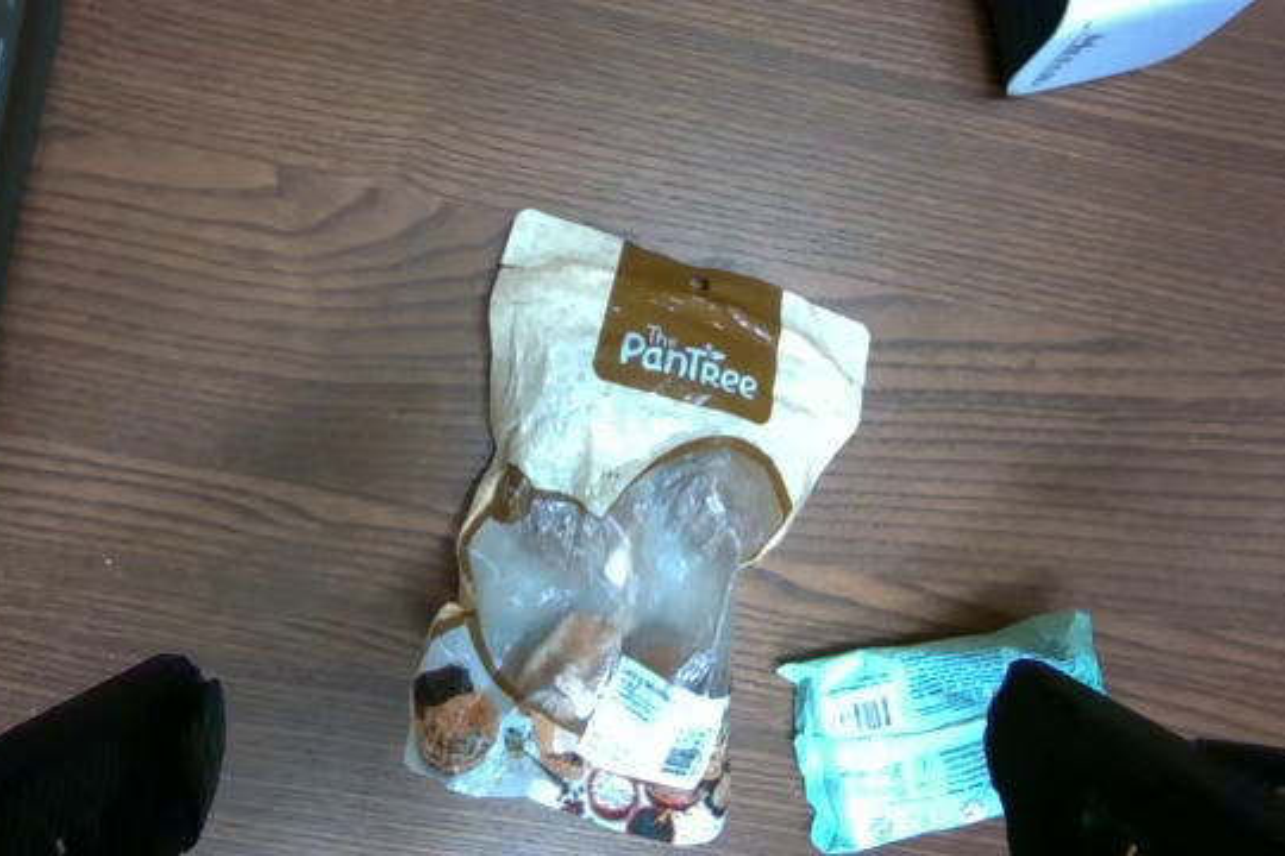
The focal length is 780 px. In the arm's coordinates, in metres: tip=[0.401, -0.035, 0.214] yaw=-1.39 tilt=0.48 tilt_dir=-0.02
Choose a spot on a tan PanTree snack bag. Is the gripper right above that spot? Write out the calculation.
Tan PanTree snack bag: pixel (677, 388)
Going straight down, the gripper lands at: (524, 525)
Error right in the picture ~ 0.054 m
Error up in the picture ~ 0.051 m
Picture right, in the arm's axes = (cos(yaw), sin(yaw)) = (cos(-1.39), sin(-1.39)) = (0.180, -0.984)
Picture up, in the arm's axes = (-sin(yaw), cos(yaw)) = (0.984, 0.180)
Move = error right * picture right + error up * picture up = 0.054 * (0.180, -0.984) + 0.051 * (0.984, 0.180) = (0.060, -0.044) m
New position = tip + move = (0.401, -0.035) + (0.060, -0.044) = (0.461, -0.079) m
Distance to move = sqrt(0.060**2 + (-0.044)**2) = 0.074 m
Lined up (within 0.02 m)? 0.074 >= 0.02, so no
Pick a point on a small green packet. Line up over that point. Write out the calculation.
Small green packet: pixel (893, 702)
Going straight down, the gripper lands at: (524, 525)
Error right in the picture ~ 0.146 m
Error up in the picture ~ -0.070 m
Picture right, in the arm's axes = (cos(yaw), sin(yaw)) = (cos(-1.39), sin(-1.39)) = (0.180, -0.984)
Picture up, in the arm's axes = (-sin(yaw), cos(yaw)) = (0.984, 0.180)
Move = error right * picture right + error up * picture up = 0.146 * (0.180, -0.984) + (-0.070) * (0.984, 0.180) = (-0.043, -0.156) m
New position = tip + move = (0.401, -0.035) + (-0.043, -0.156) = (0.358, -0.191) m
Distance to move = sqrt((-0.043)**2 + (-0.156)**2) = 0.162 m
Lined up to begin with (within 0.02 m)? 0.162 >= 0.02, so no
